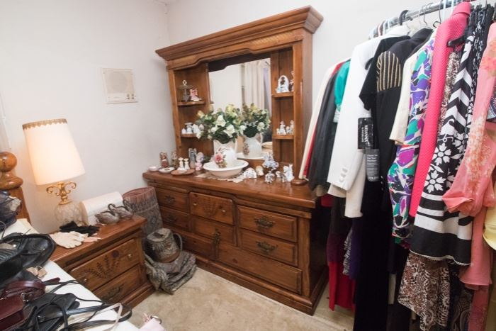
Operator: Which of the white flower arrangement or the point at [450, 130] is the shorter distance from the camera? Tell me briefly.
Robot: The nearer one is the point at [450, 130].
Operator: What's the spatial distance between the table lamp at pixel [55, 164] and the white flower arrangement at pixel [220, 125]? Tell me briefly.
Robot: 1.12 m or so.
Operator: Checking: how far is the white ceramic bowl from my camera right now? Tell me briefly.
Robot: 2.28 m from the camera.
Operator: The teal garment at pixel [340, 88] is how far from the camera? Tell me briefly.
Robot: Roughly 1.52 m.
